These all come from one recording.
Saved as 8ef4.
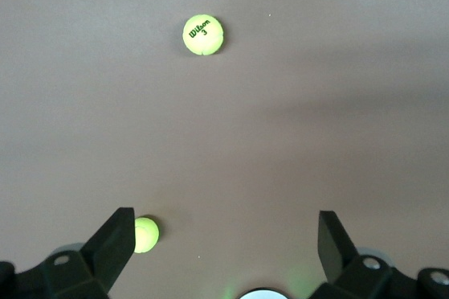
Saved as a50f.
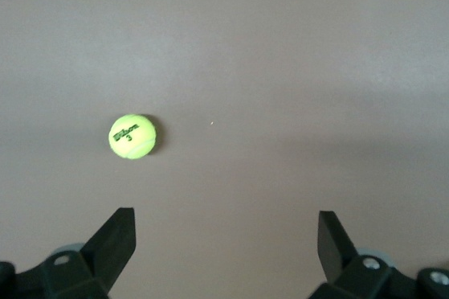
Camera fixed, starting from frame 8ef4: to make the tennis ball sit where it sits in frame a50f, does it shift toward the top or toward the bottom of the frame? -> Toward the bottom.
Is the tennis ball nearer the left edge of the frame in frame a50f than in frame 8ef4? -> Yes.
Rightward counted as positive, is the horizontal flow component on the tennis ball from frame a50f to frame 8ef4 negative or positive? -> Positive.
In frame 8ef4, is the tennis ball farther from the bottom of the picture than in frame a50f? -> Yes.
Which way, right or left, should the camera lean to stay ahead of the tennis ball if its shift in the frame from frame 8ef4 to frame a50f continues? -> Left.
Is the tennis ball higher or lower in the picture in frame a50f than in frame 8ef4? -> Lower.
